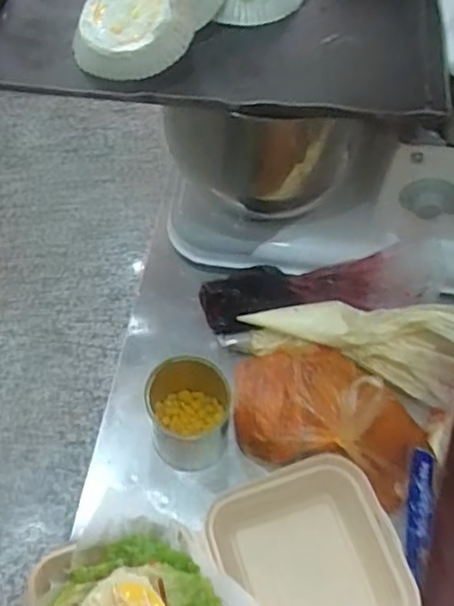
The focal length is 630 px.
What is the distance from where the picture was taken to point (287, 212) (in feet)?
2.17

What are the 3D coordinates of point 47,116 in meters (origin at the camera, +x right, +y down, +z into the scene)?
(-0.553, -0.575, 1.897)

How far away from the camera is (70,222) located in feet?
5.75

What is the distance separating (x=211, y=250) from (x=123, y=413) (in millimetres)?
212

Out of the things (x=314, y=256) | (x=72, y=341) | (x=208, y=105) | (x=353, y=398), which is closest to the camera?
(x=208, y=105)

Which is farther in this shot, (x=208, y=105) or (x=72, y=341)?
(x=72, y=341)

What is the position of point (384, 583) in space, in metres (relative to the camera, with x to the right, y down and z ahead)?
(0.130, 0.232, 0.552)

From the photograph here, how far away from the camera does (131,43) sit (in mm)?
509

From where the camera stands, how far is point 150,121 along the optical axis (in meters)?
1.90

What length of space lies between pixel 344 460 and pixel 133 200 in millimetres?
1349

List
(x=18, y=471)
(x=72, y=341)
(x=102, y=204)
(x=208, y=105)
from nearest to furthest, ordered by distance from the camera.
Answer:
1. (x=208, y=105)
2. (x=18, y=471)
3. (x=72, y=341)
4. (x=102, y=204)

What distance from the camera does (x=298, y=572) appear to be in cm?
57.5

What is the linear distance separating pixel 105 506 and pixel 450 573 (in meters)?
0.32

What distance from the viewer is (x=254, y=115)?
513 mm

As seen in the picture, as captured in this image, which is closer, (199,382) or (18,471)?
(199,382)

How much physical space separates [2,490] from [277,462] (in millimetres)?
987

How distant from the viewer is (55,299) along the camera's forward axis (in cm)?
163.4

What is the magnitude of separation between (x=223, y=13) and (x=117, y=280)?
1.16 m

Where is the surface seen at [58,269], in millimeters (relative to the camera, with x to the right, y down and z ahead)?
(-453, -88, 1670)

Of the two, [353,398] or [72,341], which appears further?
[72,341]

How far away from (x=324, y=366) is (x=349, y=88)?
25.1 cm

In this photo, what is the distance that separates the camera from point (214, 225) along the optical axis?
0.73 meters

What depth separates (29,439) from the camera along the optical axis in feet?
4.70
